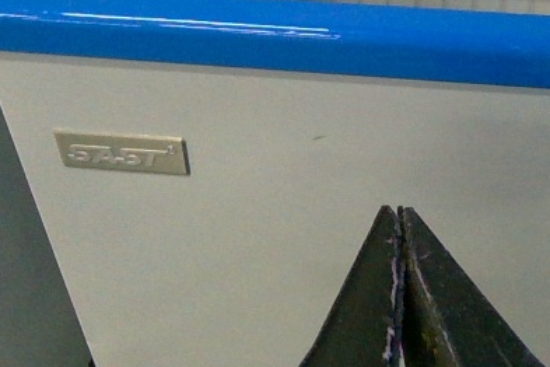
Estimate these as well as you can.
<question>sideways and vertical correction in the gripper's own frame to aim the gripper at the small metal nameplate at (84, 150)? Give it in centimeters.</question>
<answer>14.2 centimeters to the left / 9.2 centimeters down</answer>
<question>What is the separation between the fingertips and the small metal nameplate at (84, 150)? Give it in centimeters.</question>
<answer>23.3 centimeters</answer>
